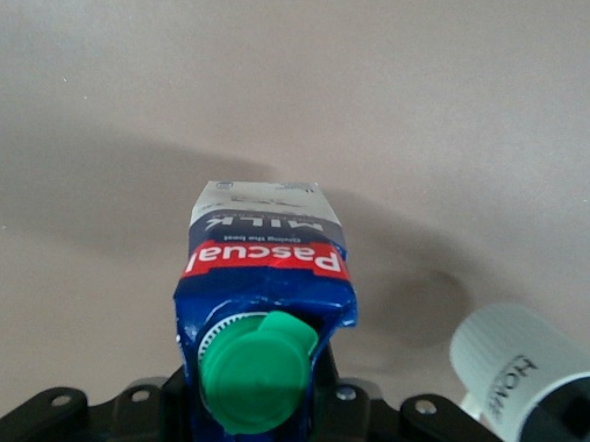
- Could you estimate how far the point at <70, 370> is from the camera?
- 401 mm
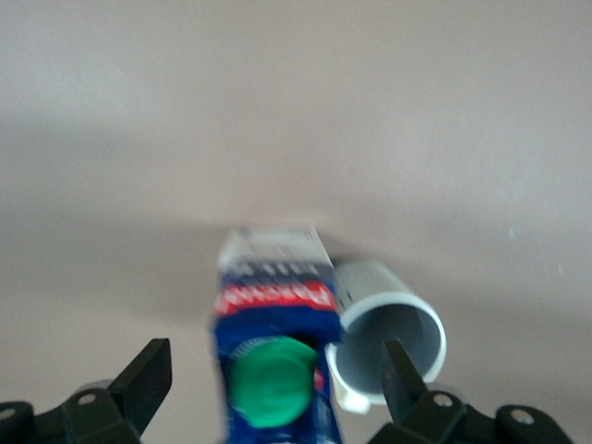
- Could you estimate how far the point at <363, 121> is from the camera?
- 307 mm
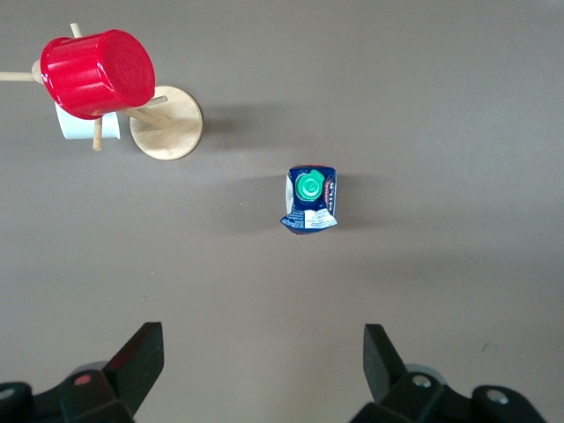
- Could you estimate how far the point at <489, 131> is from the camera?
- 565 mm
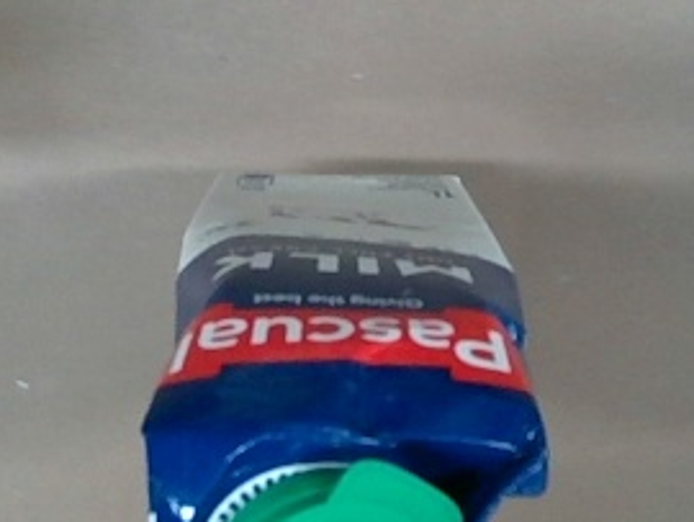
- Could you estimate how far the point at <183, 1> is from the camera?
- 358 mm
